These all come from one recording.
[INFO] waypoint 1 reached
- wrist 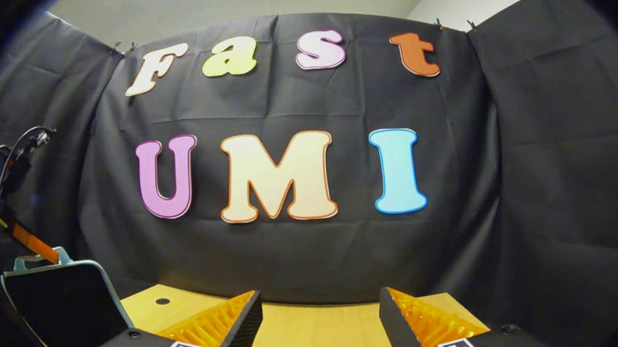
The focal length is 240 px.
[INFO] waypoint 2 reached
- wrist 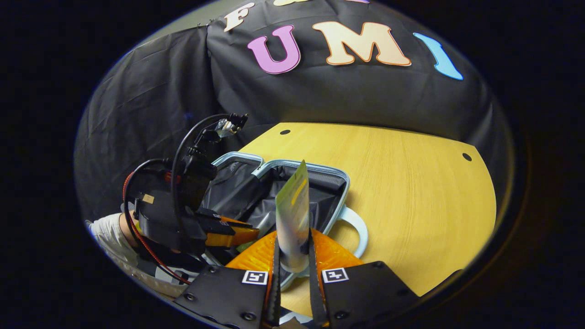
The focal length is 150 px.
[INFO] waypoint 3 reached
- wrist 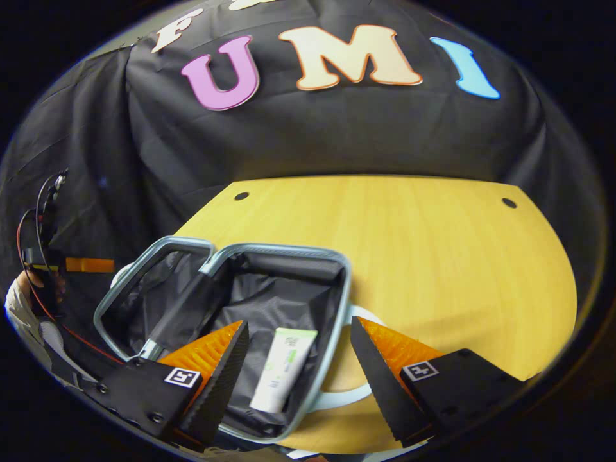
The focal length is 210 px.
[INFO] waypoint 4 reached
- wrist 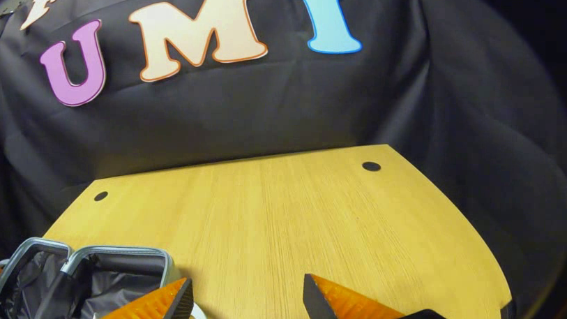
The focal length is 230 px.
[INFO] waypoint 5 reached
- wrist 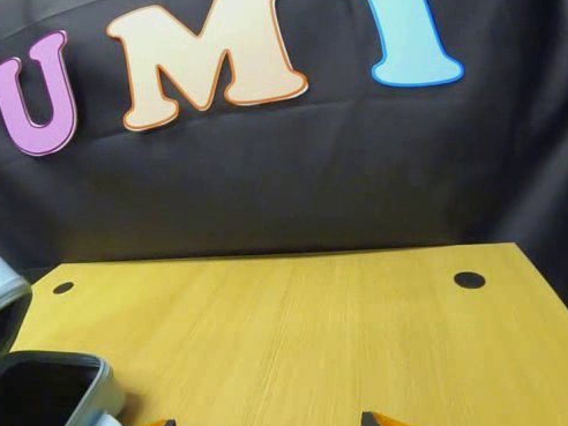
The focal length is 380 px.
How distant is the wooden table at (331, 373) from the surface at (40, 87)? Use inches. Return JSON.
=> {"value_in": 32.5}
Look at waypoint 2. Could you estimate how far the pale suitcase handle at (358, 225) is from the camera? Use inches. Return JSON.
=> {"value_in": 8.9}
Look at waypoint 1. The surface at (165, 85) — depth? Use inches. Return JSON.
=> {"value_in": 30.0}
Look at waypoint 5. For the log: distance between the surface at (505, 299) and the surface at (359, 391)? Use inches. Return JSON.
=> {"value_in": 12.4}
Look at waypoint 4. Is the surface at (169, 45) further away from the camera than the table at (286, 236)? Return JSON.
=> {"value": true}
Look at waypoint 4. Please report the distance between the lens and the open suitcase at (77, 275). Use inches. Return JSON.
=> {"value_in": 8.9}
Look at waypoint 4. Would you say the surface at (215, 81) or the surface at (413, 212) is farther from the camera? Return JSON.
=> {"value": "surface at (215, 81)"}
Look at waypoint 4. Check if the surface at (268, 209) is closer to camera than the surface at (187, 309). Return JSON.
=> {"value": false}
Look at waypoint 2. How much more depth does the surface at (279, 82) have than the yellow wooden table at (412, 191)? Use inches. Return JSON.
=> {"value_in": 11.9}
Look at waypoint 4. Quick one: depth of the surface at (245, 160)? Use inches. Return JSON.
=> {"value_in": 27.9}
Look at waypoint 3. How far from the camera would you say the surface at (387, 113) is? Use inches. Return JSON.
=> {"value_in": 18.3}
